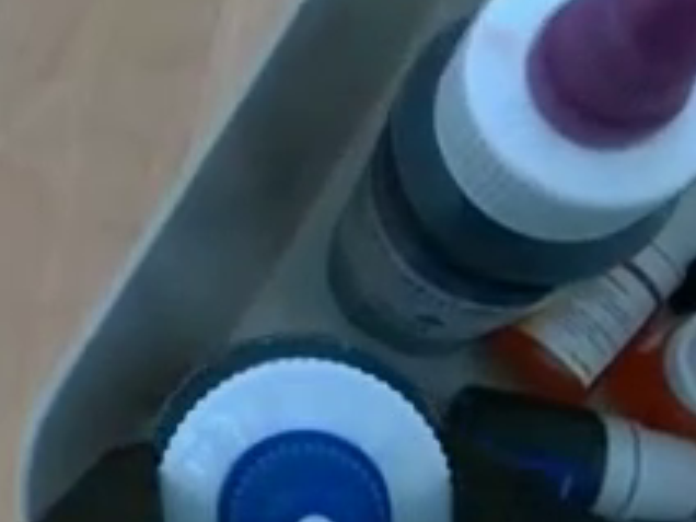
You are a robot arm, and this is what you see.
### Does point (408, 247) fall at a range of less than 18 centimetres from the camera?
Yes

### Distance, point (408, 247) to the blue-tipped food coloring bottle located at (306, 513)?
It comes to 5.1 centimetres.

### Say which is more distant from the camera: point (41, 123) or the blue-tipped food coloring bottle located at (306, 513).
Point (41, 123) is more distant.

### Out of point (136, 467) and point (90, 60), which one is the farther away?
Point (90, 60) is farther.

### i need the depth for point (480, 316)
I'd estimate 14.7 centimetres.

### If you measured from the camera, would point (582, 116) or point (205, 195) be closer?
Point (582, 116) sits closer.

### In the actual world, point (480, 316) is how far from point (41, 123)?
My estimate is 10.7 centimetres.

